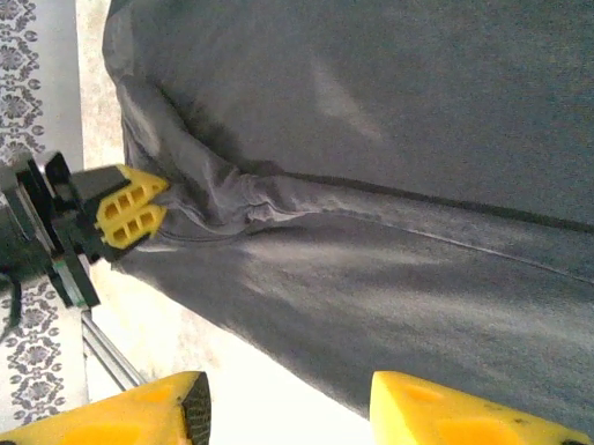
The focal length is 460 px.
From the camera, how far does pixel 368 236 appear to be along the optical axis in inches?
9.48

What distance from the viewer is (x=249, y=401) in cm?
35.3

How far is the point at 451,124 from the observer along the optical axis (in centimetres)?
19.9

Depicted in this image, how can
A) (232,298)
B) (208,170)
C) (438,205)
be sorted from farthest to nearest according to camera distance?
(232,298) > (208,170) > (438,205)

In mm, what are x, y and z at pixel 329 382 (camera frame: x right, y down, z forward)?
(20, 98, 279)

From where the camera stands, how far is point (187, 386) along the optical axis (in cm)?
8.1

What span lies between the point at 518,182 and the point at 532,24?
0.059 meters

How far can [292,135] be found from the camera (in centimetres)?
27.7

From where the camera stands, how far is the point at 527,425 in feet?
0.223

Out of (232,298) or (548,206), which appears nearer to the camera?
(548,206)

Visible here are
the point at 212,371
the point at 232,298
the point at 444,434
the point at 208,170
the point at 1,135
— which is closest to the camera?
the point at 444,434

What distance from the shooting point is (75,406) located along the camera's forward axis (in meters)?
0.712

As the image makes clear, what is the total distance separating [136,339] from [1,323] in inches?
9.54

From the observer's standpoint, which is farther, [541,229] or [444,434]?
[541,229]

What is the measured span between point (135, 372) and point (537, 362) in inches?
18.66

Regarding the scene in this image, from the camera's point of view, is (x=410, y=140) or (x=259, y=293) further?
(x=259, y=293)

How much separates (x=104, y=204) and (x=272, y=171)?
115mm

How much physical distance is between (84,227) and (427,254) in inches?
8.47

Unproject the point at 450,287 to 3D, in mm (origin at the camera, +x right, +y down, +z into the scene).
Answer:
(70, 30, 209)

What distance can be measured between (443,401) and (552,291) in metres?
0.123

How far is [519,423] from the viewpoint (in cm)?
6.9

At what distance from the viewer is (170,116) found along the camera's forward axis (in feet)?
1.150

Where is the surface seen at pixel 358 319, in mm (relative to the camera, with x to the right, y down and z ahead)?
(34, 54, 255)
